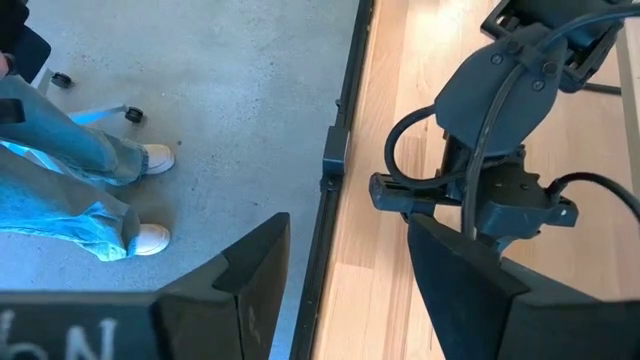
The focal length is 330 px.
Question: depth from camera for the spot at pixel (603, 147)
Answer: 42.8 centimetres.

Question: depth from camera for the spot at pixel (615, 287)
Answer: 37.0 centimetres.

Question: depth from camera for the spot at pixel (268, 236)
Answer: 9.0 centimetres.

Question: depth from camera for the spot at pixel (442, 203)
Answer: 28.4 centimetres.

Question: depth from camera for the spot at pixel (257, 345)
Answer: 7.2 centimetres.

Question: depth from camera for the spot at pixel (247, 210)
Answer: 121.7 centimetres.

